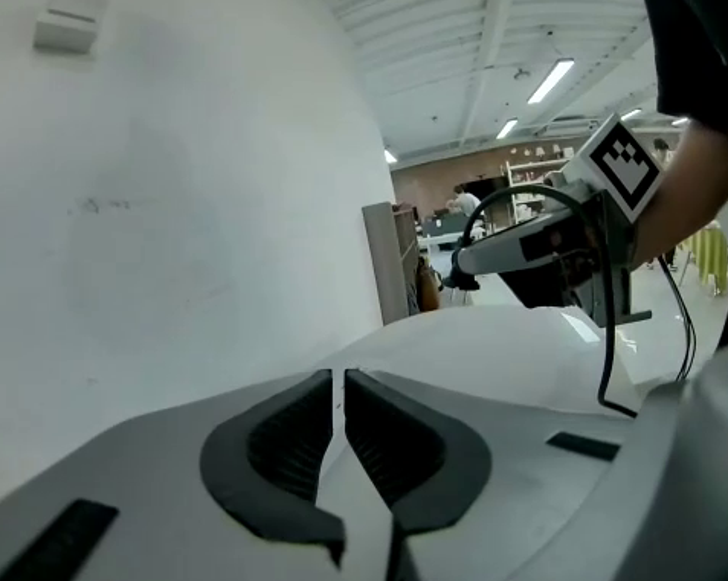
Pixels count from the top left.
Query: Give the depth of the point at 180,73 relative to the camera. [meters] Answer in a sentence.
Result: The point at 180,73 sits 0.22 m from the camera.
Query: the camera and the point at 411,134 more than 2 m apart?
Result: Yes.
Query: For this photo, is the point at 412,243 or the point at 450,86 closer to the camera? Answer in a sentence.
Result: Comparing the point at 412,243 with the point at 450,86, the nearer to the camera is the point at 412,243.
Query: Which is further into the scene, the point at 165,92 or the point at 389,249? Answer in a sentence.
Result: From the camera's viewpoint, the farther of the point at 165,92 and the point at 389,249 is the point at 389,249.
